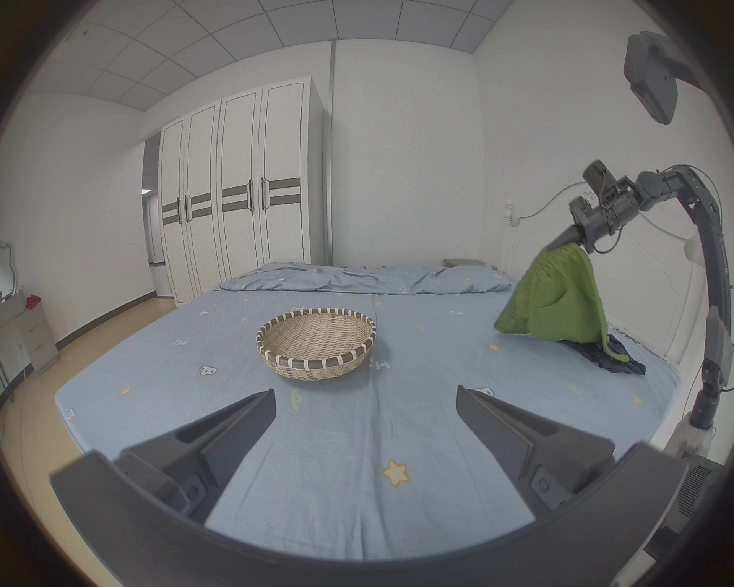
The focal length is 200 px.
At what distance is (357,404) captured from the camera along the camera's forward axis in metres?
0.330

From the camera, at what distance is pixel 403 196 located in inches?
69.85

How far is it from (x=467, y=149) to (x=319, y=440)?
7.894 ft

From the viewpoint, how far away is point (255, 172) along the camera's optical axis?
3.994 ft

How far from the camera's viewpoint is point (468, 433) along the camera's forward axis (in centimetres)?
26.1

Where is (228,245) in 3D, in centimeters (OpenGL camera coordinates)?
(-113.4, 39.3, -139.5)

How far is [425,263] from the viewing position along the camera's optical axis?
6.357 ft

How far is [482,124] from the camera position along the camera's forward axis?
1.469 m

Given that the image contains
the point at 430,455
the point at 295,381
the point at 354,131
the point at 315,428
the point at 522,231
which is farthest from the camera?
the point at 354,131

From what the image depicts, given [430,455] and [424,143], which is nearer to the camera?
[430,455]

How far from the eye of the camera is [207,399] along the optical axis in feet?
0.975

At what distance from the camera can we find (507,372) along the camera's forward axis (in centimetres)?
38.8

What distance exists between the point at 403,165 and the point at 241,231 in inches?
61.38

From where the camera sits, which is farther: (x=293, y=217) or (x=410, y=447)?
(x=293, y=217)

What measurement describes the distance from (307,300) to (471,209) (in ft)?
6.122

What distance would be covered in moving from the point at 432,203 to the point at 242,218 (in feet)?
5.556

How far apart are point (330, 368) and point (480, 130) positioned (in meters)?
2.486

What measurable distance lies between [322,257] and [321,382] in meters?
1.585

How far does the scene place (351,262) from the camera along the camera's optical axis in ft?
6.407

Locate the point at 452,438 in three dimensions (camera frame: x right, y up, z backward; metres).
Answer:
(0.135, -0.230, -0.256)

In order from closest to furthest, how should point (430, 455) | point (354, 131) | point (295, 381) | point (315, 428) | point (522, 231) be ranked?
point (430, 455), point (315, 428), point (295, 381), point (522, 231), point (354, 131)

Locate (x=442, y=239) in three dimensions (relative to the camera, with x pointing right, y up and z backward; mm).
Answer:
(757, 546, -1893)

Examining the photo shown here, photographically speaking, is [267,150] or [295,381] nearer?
[295,381]
